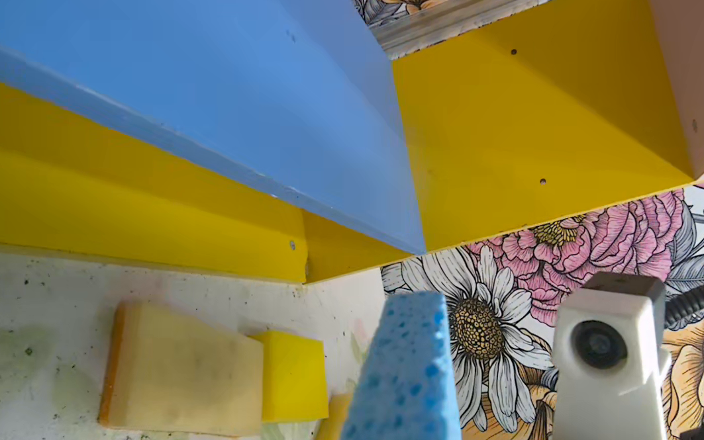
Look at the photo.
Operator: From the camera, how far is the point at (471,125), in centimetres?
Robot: Approximately 45.2 cm.
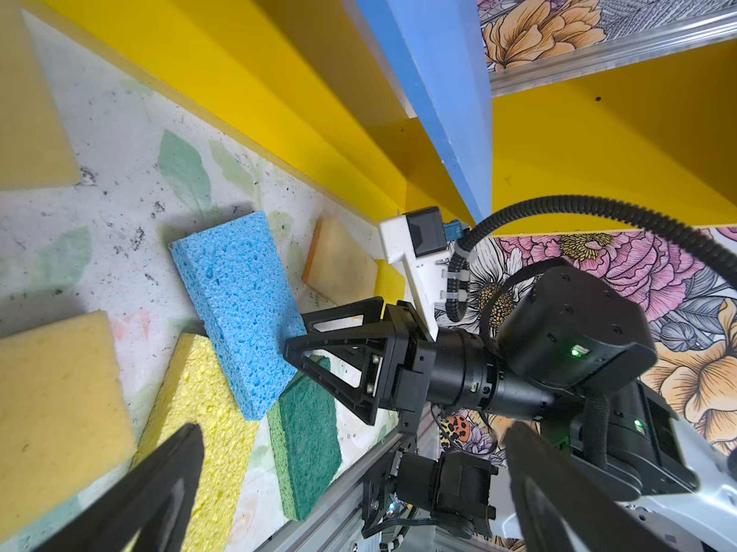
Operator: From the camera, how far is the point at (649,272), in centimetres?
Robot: Approximately 63.6 cm.
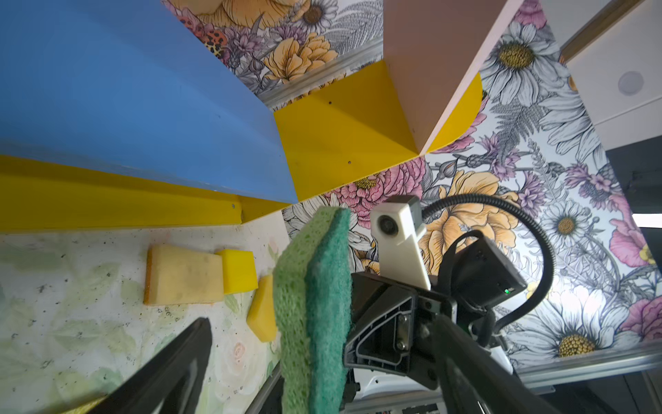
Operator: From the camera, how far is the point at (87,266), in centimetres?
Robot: Approximately 23.9 cm.
